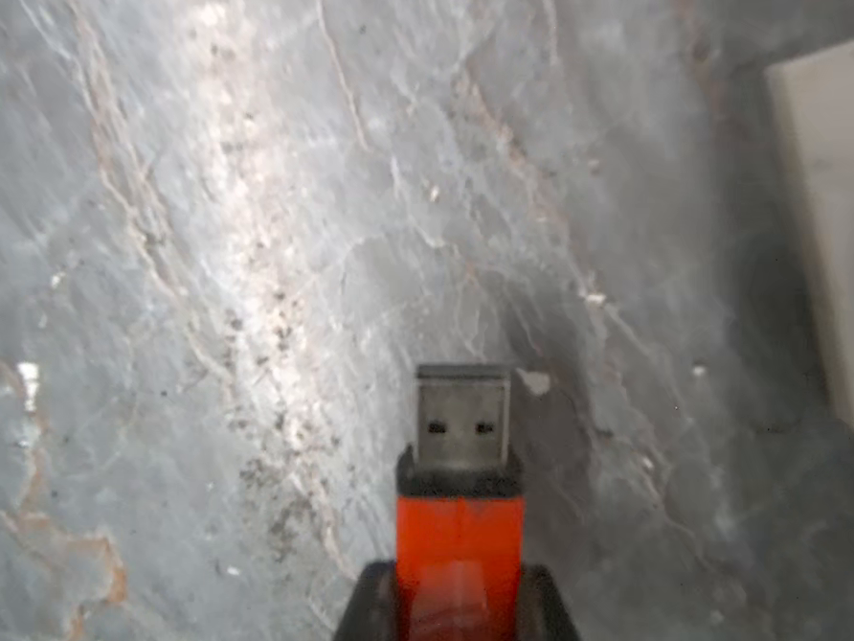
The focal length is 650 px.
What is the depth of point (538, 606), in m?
0.087
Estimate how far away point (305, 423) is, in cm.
11.6
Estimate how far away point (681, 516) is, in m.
0.116
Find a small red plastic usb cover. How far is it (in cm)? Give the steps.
Pixel: (460, 471)
Endpoints: (396, 545), (520, 547)
Span in the image = sqrt((520 - 396)^2 + (547 - 545)^2) = 124 px
Physical span: about 1.7 cm
Distance = focal length * physical span / span in the image = 650 * 1.7 / 124 = 8.9 cm
